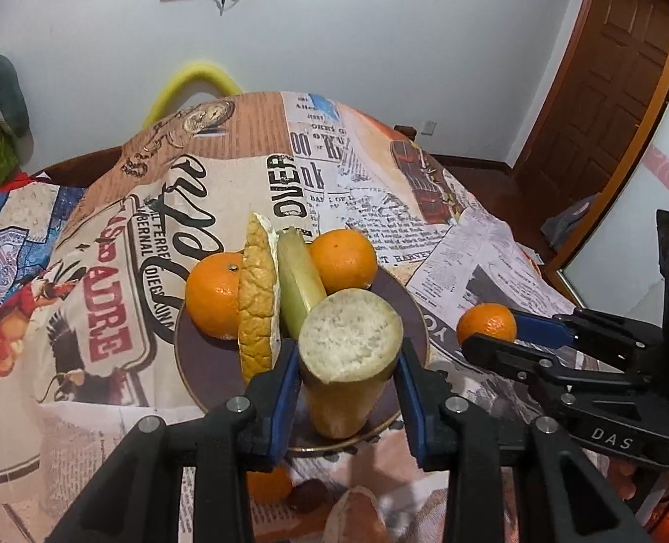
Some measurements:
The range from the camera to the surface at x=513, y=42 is 1.21 m.
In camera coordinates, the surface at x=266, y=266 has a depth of 0.17 m.
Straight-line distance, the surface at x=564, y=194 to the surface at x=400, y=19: 1.50 m.
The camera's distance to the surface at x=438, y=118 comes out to 1.58 m.
